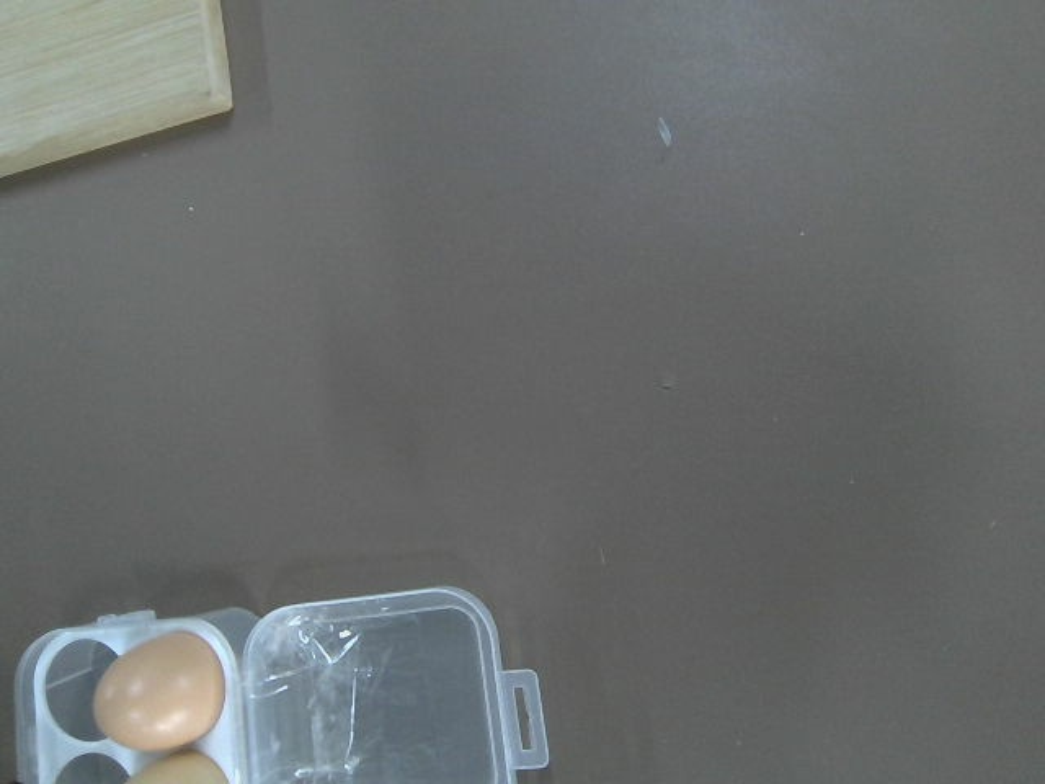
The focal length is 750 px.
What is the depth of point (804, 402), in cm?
29.4
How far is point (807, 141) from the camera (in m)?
0.302
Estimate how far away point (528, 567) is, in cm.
31.1
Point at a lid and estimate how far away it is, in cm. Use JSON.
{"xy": [376, 690], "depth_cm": 31.6}
